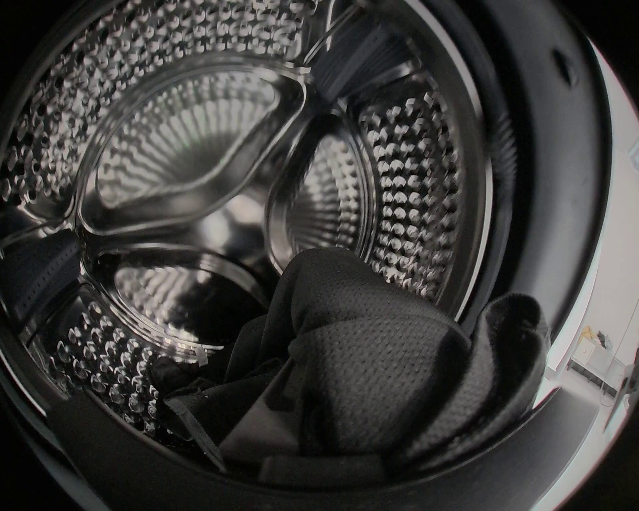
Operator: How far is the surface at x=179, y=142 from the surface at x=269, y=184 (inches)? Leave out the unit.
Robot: 5.1
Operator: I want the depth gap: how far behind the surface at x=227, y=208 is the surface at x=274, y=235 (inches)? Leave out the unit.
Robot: 1.5
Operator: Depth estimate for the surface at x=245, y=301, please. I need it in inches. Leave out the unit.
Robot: 9.6
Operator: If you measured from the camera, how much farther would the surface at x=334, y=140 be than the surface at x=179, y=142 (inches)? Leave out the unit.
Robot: 4.1
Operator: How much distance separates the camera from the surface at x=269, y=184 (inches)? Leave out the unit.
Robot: 8.1
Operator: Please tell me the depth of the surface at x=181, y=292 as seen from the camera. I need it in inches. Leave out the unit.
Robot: 8.1
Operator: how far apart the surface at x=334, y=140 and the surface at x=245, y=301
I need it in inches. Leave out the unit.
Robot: 11.7
